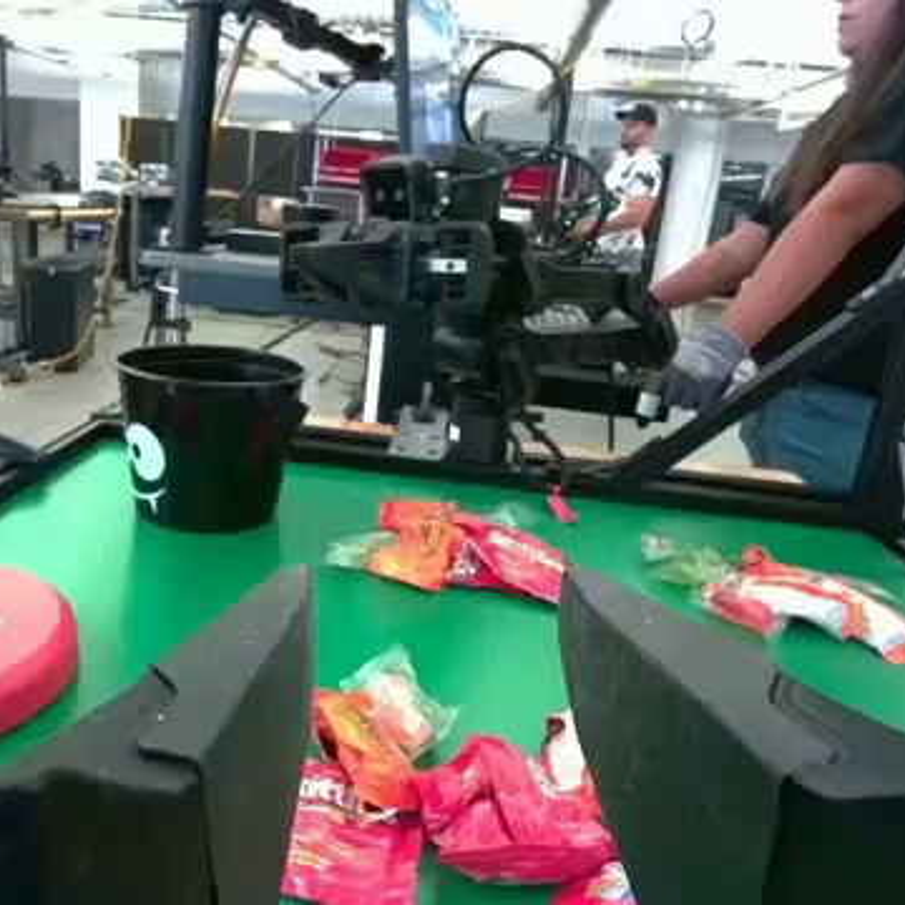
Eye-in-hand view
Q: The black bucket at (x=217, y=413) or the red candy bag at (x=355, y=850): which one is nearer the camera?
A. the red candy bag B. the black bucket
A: A.
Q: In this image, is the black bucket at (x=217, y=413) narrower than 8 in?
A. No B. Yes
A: B.
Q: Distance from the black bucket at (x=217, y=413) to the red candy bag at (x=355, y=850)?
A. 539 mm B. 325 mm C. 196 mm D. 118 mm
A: B.
